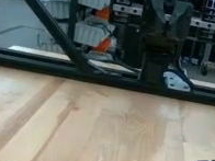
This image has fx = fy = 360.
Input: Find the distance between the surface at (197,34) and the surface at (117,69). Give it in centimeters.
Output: 26.3 cm
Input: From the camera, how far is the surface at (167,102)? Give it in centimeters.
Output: 70.8 cm
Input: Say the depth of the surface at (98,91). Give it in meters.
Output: 0.718 m
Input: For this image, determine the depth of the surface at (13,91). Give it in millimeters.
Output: 657 mm
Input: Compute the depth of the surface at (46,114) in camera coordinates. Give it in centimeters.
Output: 58.0 cm
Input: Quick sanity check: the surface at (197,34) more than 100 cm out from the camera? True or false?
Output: False
